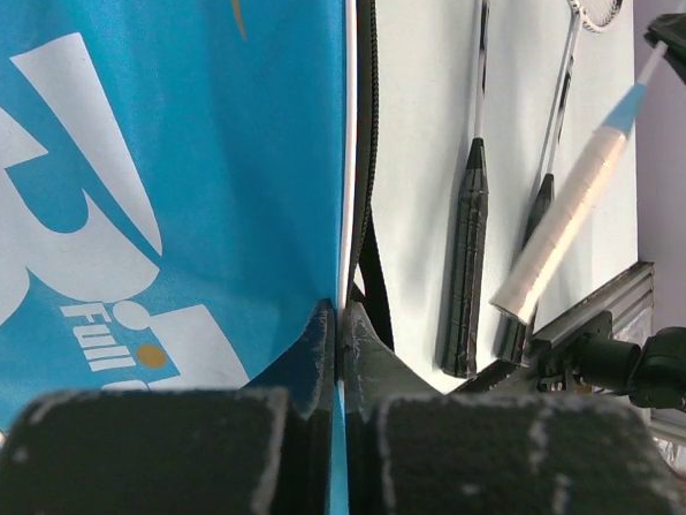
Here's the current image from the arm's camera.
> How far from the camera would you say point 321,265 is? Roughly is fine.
6 inches
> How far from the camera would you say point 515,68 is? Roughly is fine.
18 inches
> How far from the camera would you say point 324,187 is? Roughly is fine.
6 inches
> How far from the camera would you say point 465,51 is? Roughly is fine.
15 inches
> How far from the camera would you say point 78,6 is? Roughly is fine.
7 inches
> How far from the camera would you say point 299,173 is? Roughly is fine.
6 inches
